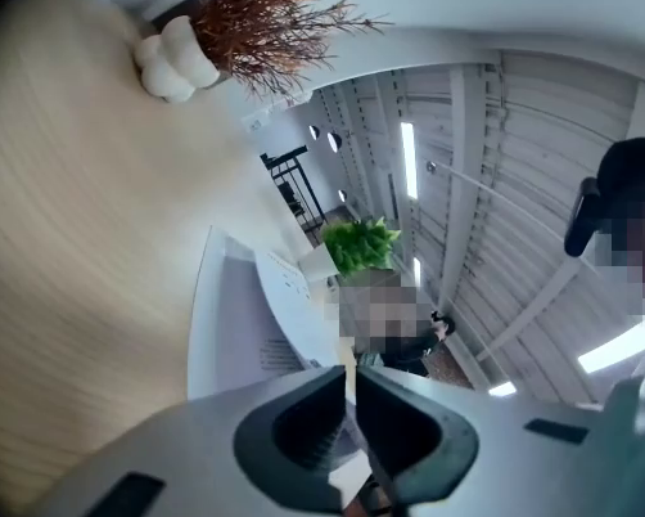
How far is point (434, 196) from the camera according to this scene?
2.78m

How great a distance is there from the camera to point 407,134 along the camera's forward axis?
214.3 centimetres

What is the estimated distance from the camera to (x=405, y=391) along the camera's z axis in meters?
0.07

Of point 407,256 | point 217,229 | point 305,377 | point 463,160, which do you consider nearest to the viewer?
point 305,377

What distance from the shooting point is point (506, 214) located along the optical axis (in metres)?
1.68

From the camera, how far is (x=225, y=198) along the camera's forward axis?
0.26 metres

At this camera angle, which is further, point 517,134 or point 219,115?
point 517,134

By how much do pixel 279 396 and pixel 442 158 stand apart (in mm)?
3234

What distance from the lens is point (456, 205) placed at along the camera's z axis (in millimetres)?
2140

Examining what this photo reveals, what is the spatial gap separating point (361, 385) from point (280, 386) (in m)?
0.04

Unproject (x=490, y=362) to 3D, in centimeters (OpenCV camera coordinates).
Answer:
(318.0, 201.0, 259.8)

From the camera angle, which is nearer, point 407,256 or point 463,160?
point 463,160

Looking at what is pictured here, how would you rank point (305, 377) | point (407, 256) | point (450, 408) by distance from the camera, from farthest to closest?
1. point (407, 256)
2. point (305, 377)
3. point (450, 408)

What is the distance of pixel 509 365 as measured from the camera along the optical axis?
2.12 meters

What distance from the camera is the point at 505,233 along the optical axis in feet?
5.86

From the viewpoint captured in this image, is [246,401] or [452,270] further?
[452,270]

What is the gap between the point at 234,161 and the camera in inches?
14.58

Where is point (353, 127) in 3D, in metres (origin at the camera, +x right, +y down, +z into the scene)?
(0.603, -2.897, 3.851)

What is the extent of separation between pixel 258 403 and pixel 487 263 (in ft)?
10.69

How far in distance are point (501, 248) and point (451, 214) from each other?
0.84 meters

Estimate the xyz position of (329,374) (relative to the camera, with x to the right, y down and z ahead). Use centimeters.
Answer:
(0.2, 5.8, 8.8)

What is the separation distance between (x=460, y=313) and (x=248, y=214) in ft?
13.81

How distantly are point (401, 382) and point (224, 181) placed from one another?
323 millimetres
